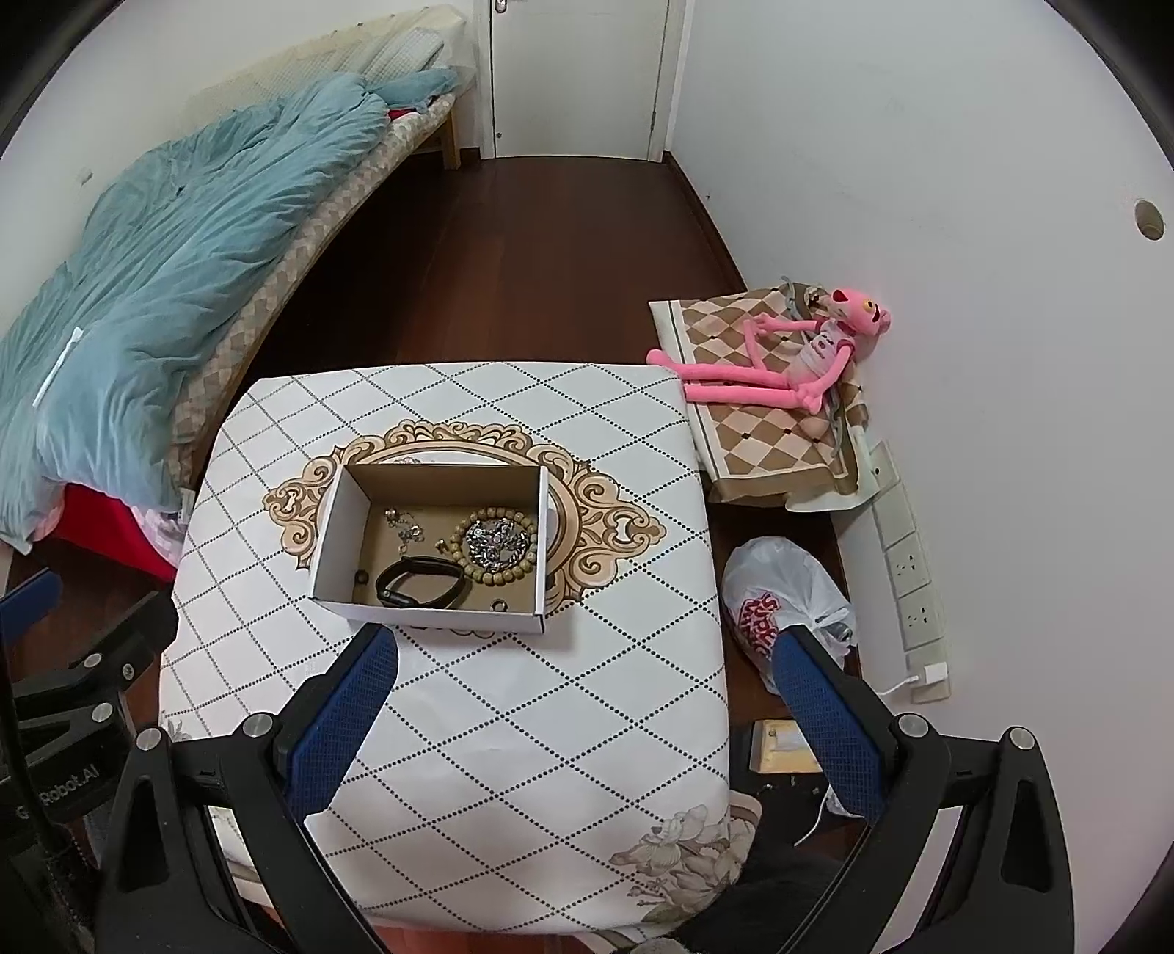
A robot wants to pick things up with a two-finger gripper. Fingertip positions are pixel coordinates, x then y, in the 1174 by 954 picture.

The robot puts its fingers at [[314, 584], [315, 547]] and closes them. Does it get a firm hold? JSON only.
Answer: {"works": false, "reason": "finger_hits_object"}

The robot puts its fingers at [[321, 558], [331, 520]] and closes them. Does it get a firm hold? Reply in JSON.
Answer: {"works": false, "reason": "finger_hits_object"}

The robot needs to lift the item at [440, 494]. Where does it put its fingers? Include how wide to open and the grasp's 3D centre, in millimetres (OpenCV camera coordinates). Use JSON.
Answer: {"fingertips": [[415, 586], [423, 549]], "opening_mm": 36, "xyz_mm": [-145, 61, 380]}

